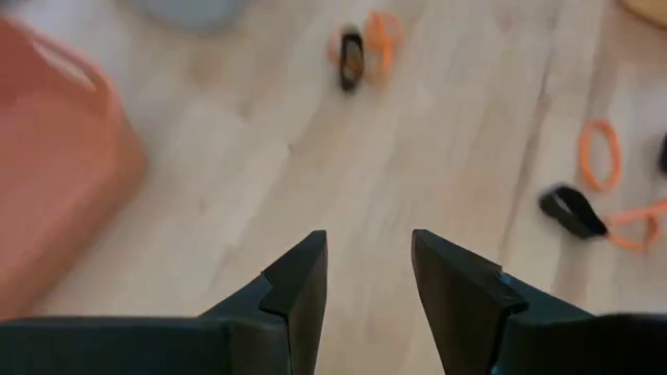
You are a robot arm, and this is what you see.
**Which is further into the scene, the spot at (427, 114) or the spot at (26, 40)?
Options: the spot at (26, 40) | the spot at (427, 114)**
the spot at (427, 114)

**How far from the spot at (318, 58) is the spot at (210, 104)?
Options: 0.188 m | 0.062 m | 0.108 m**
0.108 m

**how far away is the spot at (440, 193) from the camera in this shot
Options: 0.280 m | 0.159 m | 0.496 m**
0.280 m

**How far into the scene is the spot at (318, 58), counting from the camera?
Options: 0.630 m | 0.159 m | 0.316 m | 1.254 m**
0.316 m

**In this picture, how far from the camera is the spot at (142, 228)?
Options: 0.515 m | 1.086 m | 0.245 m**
0.245 m

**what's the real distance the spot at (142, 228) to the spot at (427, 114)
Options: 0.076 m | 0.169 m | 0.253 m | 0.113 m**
0.253 m

